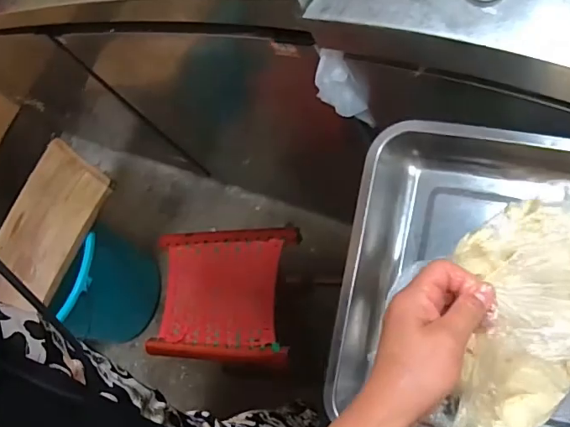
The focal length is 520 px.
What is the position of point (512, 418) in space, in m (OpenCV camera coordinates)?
(0.169, 0.156, 0.342)

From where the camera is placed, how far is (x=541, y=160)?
43.7 centimetres

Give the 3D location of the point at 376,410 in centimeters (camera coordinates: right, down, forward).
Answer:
(5.4, 12.1, 29.7)

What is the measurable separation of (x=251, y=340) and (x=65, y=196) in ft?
2.036

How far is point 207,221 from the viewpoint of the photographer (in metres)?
1.372

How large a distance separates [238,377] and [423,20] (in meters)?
0.971

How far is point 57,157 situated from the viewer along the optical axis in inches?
48.81

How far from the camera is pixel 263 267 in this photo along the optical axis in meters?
0.906

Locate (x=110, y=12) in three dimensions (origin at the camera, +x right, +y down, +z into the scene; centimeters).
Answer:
(-24.0, -26.5, 61.9)

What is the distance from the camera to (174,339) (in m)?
0.960

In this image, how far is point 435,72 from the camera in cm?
43.5

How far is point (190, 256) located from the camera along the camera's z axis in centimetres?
99.4

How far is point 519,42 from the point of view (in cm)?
33.3

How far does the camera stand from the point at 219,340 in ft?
2.997
